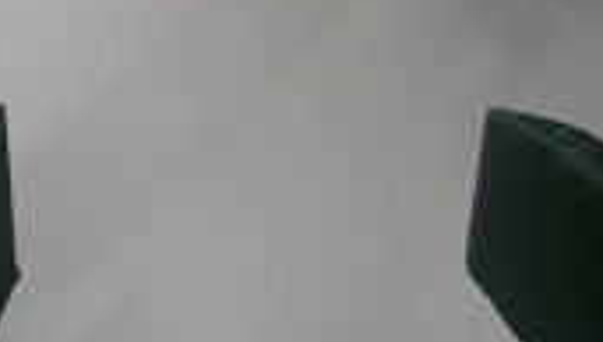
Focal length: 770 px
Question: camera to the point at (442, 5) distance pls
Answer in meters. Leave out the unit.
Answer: 0.290

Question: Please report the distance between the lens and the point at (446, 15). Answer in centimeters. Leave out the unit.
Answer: 28.8

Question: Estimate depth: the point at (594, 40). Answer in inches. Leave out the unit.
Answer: 12.6

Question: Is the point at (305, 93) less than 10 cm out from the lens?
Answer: no

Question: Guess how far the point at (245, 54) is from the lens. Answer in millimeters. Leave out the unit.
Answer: 236

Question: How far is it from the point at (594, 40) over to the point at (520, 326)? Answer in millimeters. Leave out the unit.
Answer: 243

